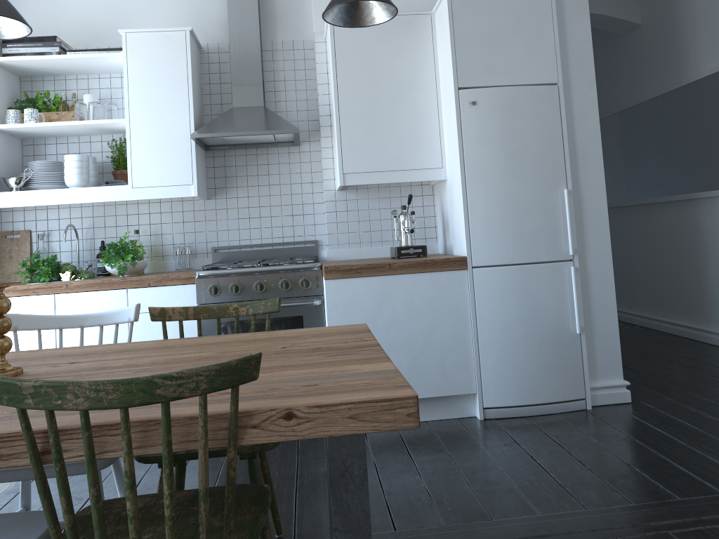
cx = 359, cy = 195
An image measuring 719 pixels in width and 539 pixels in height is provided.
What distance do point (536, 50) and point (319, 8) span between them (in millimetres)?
1474

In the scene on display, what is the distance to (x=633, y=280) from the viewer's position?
5.97m

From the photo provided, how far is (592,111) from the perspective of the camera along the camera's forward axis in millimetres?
3571

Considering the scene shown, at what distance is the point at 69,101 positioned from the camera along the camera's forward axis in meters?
4.07

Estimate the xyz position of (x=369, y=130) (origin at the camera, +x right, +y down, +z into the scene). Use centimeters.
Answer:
(6, -39, 370)

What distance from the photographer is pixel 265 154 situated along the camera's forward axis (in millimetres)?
4158

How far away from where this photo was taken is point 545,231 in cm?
340

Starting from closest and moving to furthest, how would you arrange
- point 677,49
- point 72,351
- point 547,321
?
point 72,351 → point 547,321 → point 677,49

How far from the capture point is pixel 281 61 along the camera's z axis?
13.8 ft

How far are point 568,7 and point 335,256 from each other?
81.2 inches

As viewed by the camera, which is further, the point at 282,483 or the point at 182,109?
the point at 182,109

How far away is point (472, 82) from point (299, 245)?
5.17 feet

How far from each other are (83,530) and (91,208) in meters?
3.03

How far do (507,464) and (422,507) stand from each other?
1.75ft

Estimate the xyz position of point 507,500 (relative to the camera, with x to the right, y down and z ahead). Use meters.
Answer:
(0.56, 1.15, 2.33)

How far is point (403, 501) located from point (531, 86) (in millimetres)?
2232

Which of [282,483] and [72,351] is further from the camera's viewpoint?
[282,483]

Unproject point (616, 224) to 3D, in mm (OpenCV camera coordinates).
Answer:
(2591, 293, 6226)

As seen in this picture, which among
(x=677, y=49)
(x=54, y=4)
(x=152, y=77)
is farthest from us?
(x=677, y=49)

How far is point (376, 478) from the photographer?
8.59ft

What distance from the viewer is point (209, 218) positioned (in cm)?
409

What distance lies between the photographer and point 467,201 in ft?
11.1

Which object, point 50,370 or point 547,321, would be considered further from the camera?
point 547,321
